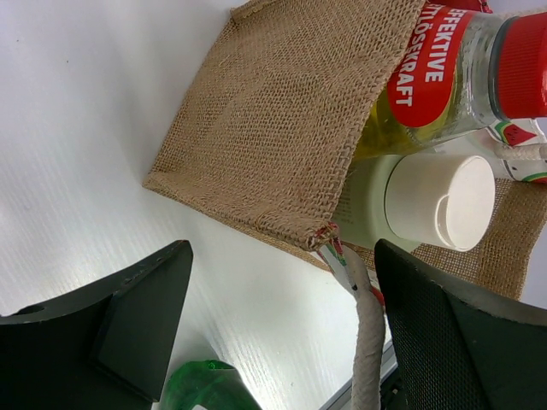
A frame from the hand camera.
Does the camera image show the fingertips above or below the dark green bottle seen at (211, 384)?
above

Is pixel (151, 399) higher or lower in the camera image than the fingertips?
lower

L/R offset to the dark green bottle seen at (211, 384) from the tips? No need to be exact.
left 46 millimeters

